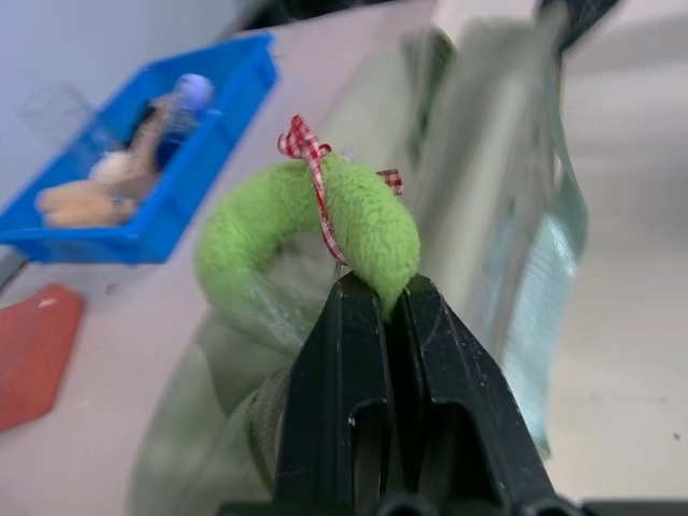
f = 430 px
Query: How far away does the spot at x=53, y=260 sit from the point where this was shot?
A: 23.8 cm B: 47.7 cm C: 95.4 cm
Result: B: 47.7 cm
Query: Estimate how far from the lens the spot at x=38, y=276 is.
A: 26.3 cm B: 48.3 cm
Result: B: 48.3 cm
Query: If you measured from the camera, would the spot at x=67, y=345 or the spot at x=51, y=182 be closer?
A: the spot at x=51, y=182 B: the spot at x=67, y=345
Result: B: the spot at x=67, y=345
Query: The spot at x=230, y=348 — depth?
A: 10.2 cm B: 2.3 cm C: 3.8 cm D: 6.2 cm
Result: A: 10.2 cm
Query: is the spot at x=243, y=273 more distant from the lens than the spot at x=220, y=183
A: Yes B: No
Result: B: No
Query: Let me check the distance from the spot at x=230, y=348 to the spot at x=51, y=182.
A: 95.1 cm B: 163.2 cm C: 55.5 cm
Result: C: 55.5 cm
